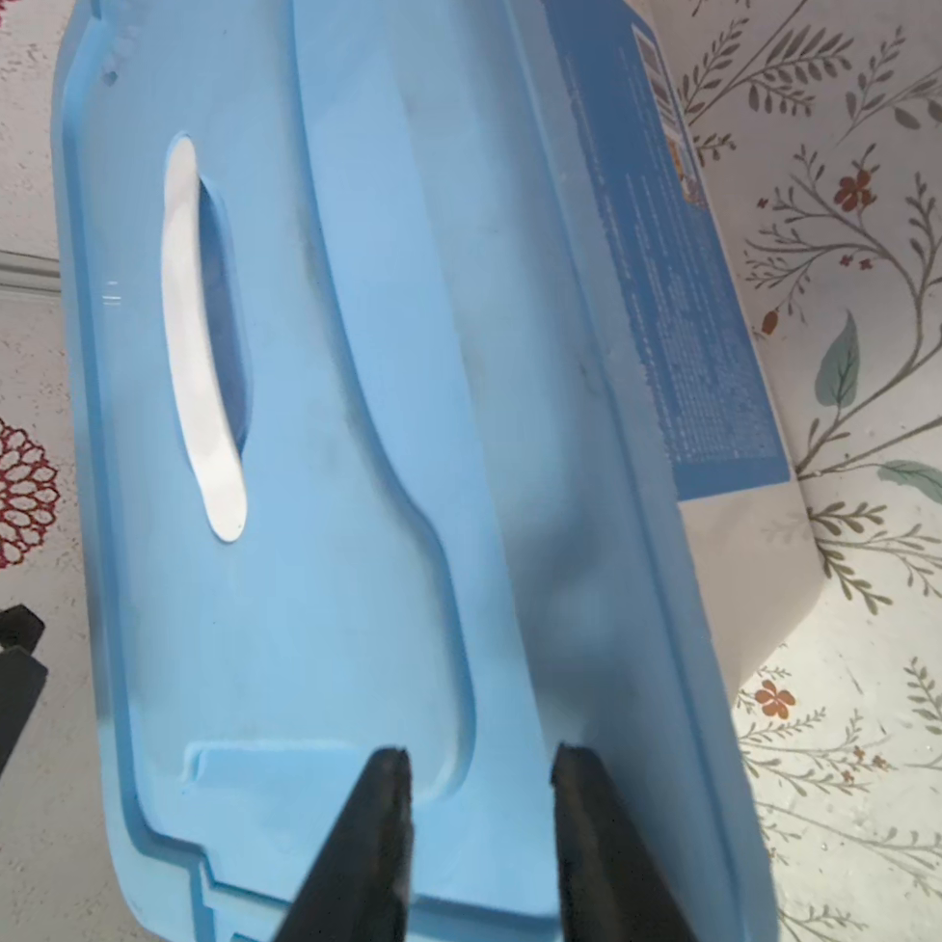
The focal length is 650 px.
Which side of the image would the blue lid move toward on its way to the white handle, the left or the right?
left
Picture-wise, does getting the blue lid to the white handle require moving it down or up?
up
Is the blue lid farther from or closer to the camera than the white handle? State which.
closer
